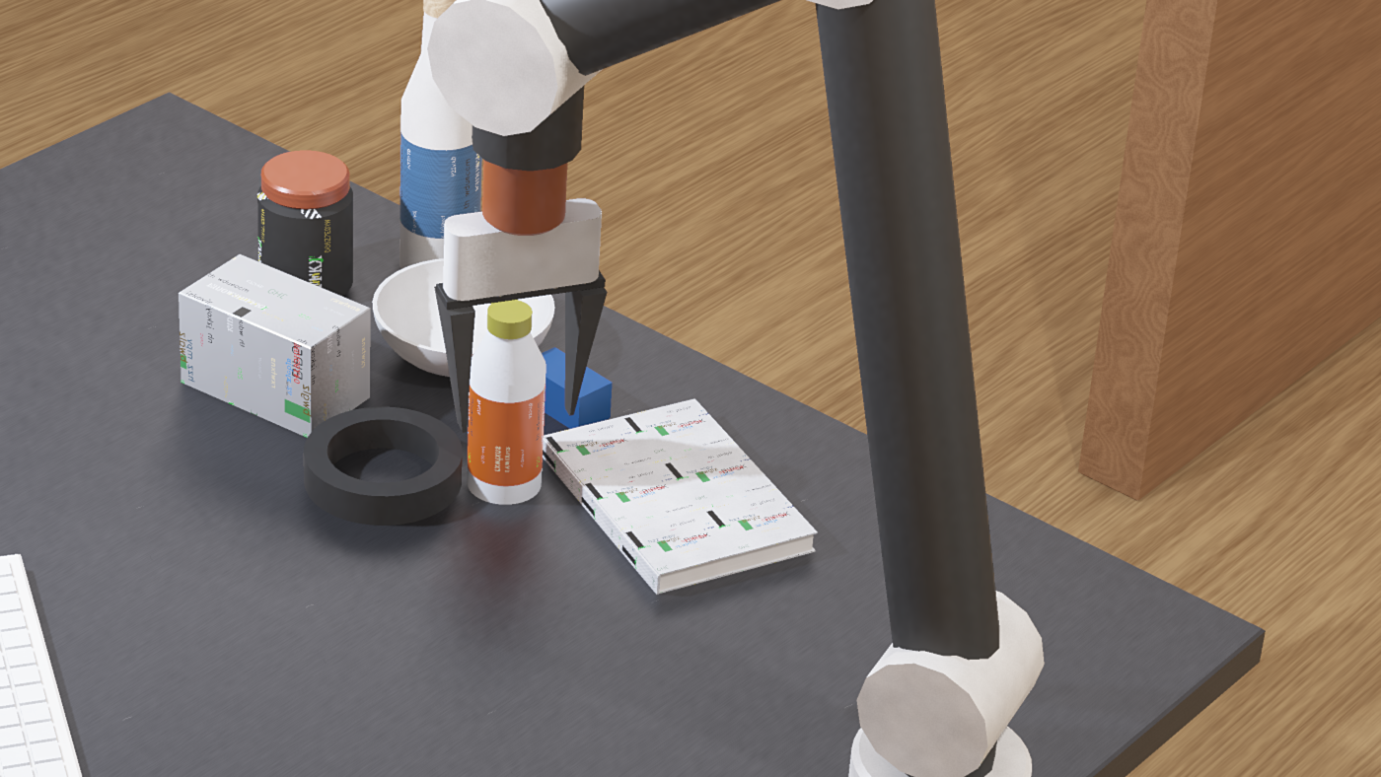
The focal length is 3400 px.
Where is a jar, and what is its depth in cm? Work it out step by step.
Pixel: (307, 219)
Opposite edges: (305, 151), (305, 280)
Apparent size = 280 - 151 = 129 px
True size ≈ 9.5 cm
Depth = focal length × true size / apparent size = 3400 × 9.5 / 129 = 250.4 cm
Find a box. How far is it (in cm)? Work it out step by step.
Pixel: (274, 344)
Opposite edges: (178, 306), (369, 385)
Apparent size = √((369 - 178)² + (385 - 306)²) = 207 px
True size ≈ 14.3 cm
Depth = focal length × true size / apparent size = 3400 × 14.3 / 207 = 234.9 cm
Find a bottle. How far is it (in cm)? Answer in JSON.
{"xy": [506, 408], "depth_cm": 226.5}
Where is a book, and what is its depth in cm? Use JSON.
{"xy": [678, 495], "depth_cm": 230.0}
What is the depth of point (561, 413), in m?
2.390
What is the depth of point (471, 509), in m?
2.301
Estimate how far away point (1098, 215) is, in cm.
409.9
